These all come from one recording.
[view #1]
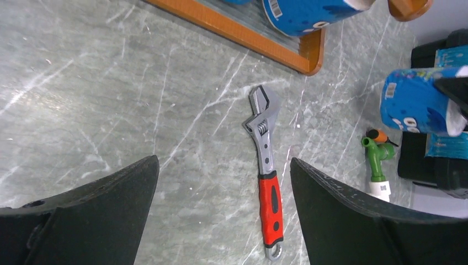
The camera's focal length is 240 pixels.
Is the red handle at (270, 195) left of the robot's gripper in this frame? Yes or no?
no
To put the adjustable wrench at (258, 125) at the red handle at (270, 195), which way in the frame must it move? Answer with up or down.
down
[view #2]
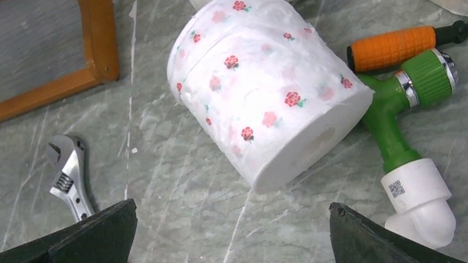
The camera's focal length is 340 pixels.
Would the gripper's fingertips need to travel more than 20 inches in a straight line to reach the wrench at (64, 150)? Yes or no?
no
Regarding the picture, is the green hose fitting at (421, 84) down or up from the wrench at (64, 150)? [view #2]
up
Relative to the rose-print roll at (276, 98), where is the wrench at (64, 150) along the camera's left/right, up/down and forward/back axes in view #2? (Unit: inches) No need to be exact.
left 9 inches / down 1 inch / forward 7 inches
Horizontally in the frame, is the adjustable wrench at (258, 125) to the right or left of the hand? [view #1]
right
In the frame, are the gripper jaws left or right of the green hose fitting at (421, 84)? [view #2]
left
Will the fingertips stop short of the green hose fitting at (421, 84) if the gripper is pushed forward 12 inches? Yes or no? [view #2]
no
